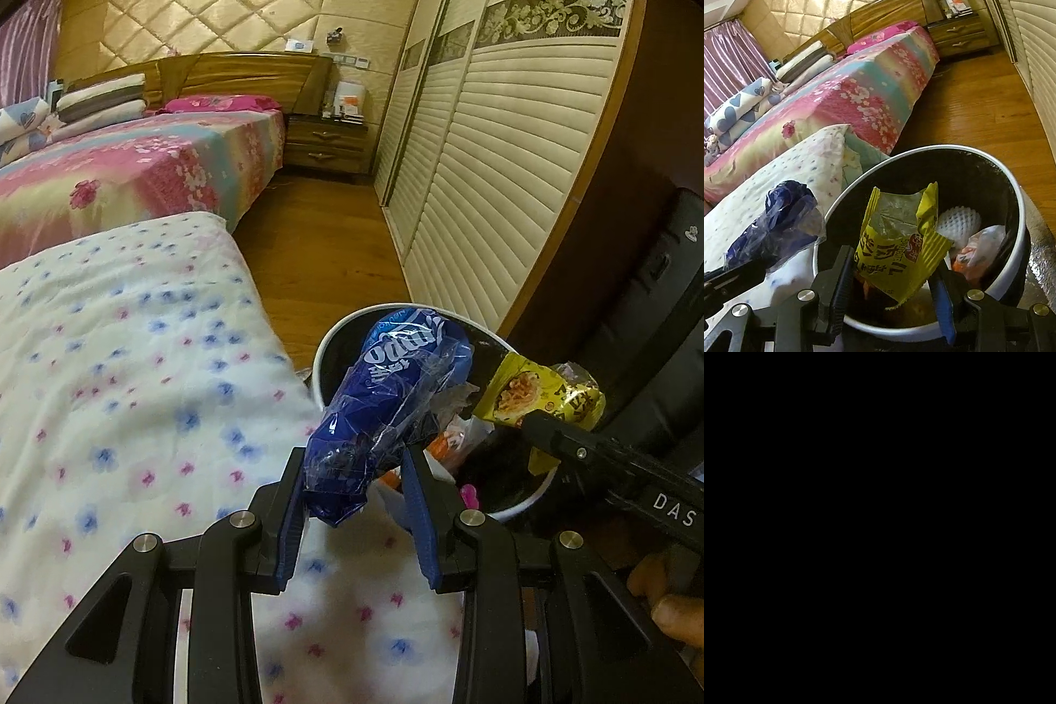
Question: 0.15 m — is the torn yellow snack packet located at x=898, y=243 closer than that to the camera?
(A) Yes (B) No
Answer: (A)

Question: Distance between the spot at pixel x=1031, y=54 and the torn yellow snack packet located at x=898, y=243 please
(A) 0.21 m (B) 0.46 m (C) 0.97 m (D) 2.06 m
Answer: (C)

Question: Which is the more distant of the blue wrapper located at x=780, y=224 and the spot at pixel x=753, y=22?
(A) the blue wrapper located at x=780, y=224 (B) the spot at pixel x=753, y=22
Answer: (B)

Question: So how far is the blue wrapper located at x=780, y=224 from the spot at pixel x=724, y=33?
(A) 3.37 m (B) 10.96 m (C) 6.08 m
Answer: (A)

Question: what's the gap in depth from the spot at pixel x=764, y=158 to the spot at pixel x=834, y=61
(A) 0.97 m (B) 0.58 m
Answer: (A)

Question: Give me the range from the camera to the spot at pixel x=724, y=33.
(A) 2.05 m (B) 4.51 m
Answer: (A)

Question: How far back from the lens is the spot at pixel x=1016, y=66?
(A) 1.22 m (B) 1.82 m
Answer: (A)

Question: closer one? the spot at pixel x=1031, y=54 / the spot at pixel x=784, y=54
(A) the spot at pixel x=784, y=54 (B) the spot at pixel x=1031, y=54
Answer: (B)

